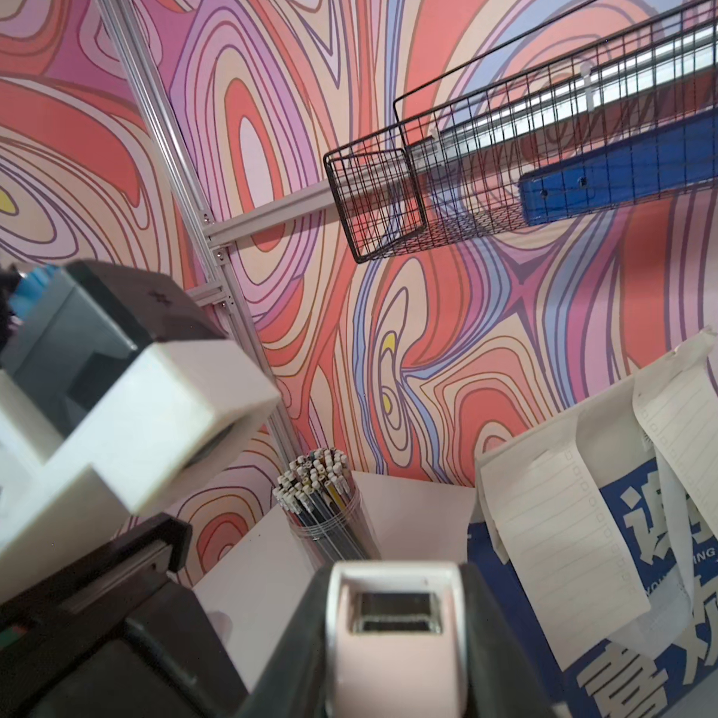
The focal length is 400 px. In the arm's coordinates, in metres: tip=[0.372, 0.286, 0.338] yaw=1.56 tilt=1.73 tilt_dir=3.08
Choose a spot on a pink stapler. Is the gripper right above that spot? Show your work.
Pink stapler: at (396, 659)
Where the gripper would land: (403, 587)
Gap right in the picture: about -0.002 m
Gap up in the picture: about -0.015 m
Picture right, in the arm's axes = (cos(yaw), sin(yaw)) = (cos(1.56), sin(1.56)) = (0.011, 1.000)
Picture up, in the arm's axes = (-sin(yaw), cos(yaw)) = (-1.000, 0.011)
Move = gap right * picture right + gap up * picture up = -0.002 * (0.011, 1.000) + (-0.015) * (-1.000, 0.011) = (0.015, -0.002) m
Target = tip + move = (0.372, 0.286) + (0.015, -0.002) = (0.387, 0.284) m
Distance to move = sqrt(0.015^2 + (-0.002)^2) = 0.015 m
Lined up (within 0.02 m)? 0.015 < 0.02, so yes
